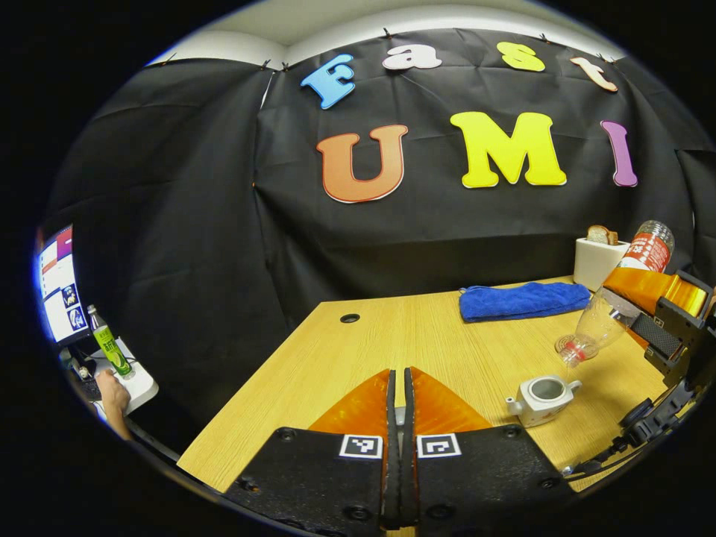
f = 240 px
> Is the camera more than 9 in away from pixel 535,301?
yes
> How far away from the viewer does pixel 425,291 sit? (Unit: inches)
The distance between the lens and pixel 425,291 is 27.5 in.
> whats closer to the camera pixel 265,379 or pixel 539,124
When pixel 265,379 and pixel 539,124 are compared by distance to the camera, the closer is pixel 265,379.
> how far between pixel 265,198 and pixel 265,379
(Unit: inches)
The Euclidean distance from pixel 265,198 to pixel 265,379 measures 25.5 in.
